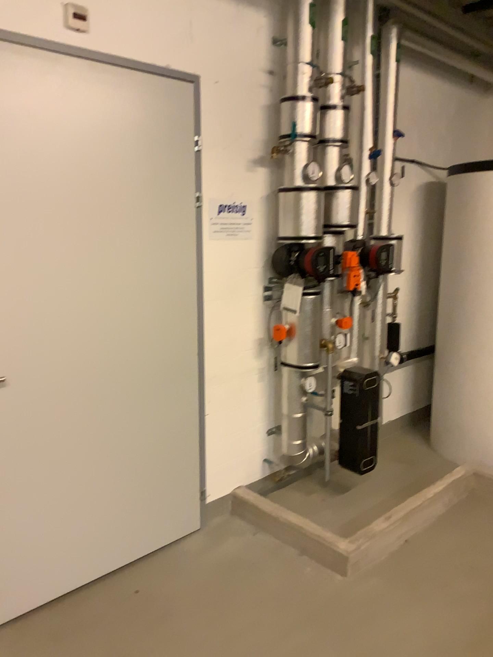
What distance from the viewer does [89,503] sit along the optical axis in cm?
239

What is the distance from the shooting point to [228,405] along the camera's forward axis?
294 centimetres

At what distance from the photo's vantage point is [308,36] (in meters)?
2.67

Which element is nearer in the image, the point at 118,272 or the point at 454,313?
the point at 118,272

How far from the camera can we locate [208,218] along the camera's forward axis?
268cm

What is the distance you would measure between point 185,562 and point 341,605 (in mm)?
762

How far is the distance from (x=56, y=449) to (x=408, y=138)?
318 cm

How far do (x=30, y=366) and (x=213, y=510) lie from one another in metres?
1.37

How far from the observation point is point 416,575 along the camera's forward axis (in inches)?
98.3

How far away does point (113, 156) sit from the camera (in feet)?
7.39

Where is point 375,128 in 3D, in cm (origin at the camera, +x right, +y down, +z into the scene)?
(79, -117, 332)

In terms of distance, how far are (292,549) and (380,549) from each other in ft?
1.38

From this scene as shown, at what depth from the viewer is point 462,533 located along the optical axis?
2.82 meters

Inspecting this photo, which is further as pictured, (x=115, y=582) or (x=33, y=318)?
(x=115, y=582)

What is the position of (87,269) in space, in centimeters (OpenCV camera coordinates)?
(-65, -21, 224)

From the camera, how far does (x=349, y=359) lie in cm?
327

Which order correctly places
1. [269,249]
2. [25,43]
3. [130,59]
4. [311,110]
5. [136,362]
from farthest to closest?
[269,249] > [311,110] > [136,362] > [130,59] > [25,43]

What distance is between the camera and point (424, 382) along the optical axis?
4379mm

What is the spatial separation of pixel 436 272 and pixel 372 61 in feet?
5.24

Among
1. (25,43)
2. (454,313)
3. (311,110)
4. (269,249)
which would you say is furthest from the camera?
(454,313)

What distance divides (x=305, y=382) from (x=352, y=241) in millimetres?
826

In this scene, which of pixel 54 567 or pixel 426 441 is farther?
pixel 426 441

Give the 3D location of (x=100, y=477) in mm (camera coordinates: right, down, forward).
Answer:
(-642, 690, 2412)
